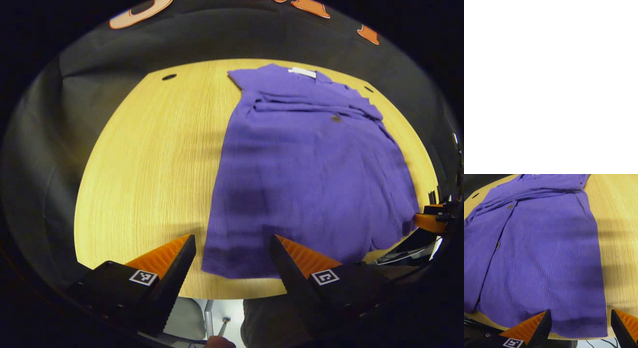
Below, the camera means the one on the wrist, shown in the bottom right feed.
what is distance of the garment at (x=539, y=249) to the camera Its depth is about 0.187 meters.
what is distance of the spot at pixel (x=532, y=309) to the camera Its depth is about 0.153 meters.
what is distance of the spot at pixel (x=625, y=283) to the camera Its depth is about 0.142 meters.
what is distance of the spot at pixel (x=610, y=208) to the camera Its depth is about 0.206 meters.
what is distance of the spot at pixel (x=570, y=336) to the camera Its depth is about 0.129 meters.
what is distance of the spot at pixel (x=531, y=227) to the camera Its depth is about 0.211 meters.
